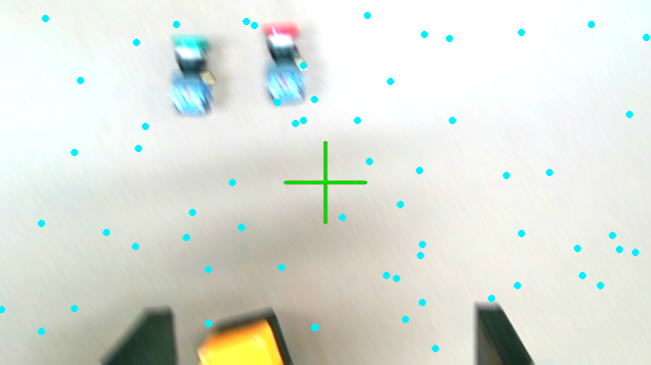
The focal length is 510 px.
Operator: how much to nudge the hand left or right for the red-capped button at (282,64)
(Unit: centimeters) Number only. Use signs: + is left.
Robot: 6.5
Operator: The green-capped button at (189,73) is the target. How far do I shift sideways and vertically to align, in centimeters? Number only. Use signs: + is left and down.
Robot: (16.7, -7.7)
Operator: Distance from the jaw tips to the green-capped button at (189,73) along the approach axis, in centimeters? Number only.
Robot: 39.5
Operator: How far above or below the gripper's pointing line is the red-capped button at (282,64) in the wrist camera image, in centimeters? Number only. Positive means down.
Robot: -8.5
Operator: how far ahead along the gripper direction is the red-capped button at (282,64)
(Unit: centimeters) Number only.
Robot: 38.5
